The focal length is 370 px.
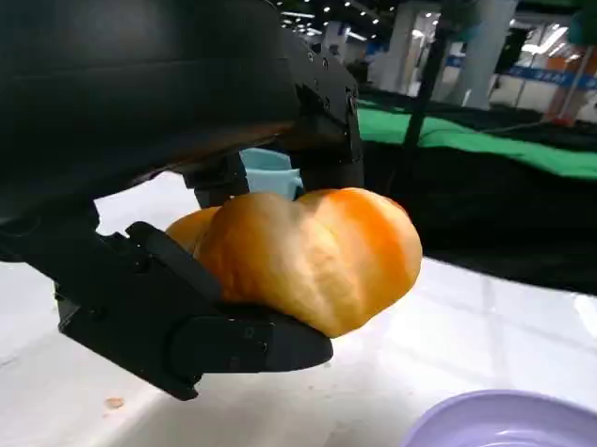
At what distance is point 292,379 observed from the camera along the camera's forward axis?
0.747 feet

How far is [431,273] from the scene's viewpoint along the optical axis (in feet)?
1.292

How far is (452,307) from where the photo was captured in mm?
337

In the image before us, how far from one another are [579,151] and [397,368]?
0.691 m

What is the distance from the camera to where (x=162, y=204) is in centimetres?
45.1

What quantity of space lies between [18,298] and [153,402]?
138mm

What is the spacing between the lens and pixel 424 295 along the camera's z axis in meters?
0.347

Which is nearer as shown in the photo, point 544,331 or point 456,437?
point 456,437

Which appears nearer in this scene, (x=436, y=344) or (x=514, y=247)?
(x=436, y=344)

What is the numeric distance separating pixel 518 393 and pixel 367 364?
9.0cm

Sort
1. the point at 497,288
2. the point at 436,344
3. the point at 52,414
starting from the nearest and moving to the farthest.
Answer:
the point at 52,414 → the point at 436,344 → the point at 497,288

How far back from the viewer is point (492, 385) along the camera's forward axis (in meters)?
0.249

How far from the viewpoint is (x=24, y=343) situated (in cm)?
22.0

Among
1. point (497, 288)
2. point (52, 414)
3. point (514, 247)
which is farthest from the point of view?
point (514, 247)

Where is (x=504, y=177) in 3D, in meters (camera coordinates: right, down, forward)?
(0.331, -0.075, 0.589)

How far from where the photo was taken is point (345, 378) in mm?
236

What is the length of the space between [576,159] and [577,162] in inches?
0.69

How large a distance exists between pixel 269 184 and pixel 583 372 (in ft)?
1.096

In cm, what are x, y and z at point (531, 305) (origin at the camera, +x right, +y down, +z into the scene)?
(23.2, 8.2, 36.2)

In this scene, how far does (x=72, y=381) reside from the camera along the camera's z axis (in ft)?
0.661

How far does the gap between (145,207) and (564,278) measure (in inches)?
23.16

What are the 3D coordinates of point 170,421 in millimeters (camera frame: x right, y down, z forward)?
(-65, 102, 189)

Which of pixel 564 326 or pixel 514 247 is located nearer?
pixel 564 326
